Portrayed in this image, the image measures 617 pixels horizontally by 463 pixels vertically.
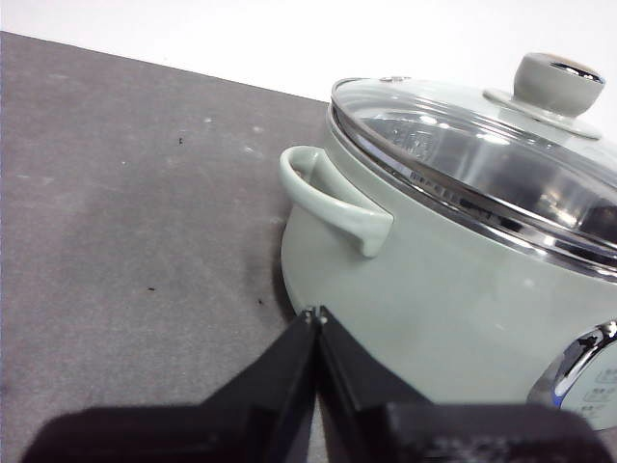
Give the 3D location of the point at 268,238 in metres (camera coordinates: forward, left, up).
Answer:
(0.378, 0.041, -0.006)

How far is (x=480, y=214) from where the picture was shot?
190 mm

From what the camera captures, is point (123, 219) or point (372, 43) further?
point (372, 43)

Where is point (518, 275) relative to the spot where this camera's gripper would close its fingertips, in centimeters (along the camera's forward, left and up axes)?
(5.6, -8.7, 0.8)

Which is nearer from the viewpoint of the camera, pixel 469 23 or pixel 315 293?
pixel 315 293

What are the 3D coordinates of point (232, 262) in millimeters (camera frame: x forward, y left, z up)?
(338, 64, -24)

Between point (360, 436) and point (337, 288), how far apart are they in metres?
0.178

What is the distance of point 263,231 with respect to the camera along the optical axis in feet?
1.263

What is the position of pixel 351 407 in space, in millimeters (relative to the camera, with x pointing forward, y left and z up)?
(77, -6, -31)

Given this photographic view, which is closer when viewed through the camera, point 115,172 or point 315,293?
point 315,293

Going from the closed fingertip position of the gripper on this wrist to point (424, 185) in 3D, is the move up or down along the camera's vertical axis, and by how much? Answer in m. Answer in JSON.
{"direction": "up", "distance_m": 0.048}

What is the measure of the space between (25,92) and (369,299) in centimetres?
47.1

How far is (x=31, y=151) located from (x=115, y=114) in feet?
0.420

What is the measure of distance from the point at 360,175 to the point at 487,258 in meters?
0.072

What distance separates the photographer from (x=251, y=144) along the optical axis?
53.6 centimetres

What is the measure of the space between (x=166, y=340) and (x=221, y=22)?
577 mm

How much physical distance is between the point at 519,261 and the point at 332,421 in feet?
0.409

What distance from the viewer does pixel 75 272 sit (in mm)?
287

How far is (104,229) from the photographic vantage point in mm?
330

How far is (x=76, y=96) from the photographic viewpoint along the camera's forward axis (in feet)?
1.667

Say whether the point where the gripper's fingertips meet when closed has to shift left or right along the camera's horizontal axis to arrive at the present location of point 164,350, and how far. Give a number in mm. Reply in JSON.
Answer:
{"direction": "left", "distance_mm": 88}

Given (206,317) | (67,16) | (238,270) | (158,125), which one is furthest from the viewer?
(67,16)

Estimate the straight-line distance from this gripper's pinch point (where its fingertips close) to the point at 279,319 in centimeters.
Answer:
17.3

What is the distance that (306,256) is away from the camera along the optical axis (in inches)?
10.58

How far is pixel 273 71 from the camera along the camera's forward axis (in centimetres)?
74.3

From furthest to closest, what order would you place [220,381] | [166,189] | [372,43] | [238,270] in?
1. [372,43]
2. [166,189]
3. [238,270]
4. [220,381]

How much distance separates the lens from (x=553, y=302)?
0.192 m
